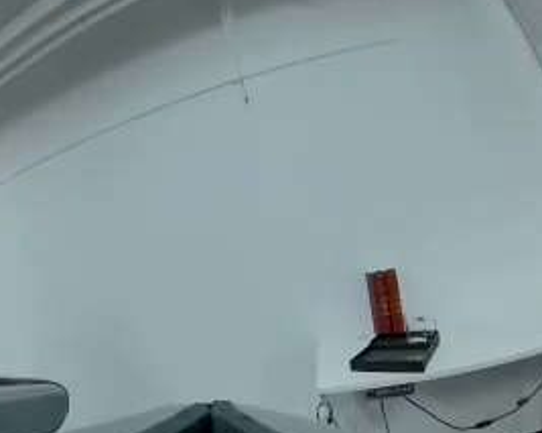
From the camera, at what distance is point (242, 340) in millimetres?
1411

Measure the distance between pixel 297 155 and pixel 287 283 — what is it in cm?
61.8

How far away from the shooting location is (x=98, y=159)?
5.584 feet

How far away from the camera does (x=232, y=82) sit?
64.44 inches

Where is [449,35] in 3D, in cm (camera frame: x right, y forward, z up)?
(98.2, 149.7, 97.3)

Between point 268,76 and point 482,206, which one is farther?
point 268,76

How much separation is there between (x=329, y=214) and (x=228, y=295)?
62.3 cm

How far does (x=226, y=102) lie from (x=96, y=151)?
0.869m

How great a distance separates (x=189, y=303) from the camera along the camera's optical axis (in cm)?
147.7

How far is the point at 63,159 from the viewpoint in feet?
5.756

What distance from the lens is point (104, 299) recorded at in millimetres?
1554

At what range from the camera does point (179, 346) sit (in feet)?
4.759

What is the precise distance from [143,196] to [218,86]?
2.437 feet

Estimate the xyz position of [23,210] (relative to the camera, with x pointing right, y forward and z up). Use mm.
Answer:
(-1748, 1760, 87)

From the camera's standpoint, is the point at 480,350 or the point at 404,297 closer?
the point at 480,350

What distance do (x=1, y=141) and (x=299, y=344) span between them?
2699 mm

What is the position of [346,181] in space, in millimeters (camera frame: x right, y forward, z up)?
(353, 1463, 163)

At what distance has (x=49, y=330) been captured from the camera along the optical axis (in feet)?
5.183

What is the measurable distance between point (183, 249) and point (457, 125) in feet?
4.913

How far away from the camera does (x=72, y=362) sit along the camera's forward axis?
152.5 cm

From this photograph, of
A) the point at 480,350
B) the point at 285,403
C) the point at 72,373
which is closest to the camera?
the point at 480,350

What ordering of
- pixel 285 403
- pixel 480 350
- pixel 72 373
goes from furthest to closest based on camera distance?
pixel 72 373 > pixel 285 403 > pixel 480 350

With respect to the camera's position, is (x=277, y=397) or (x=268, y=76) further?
(x=268, y=76)
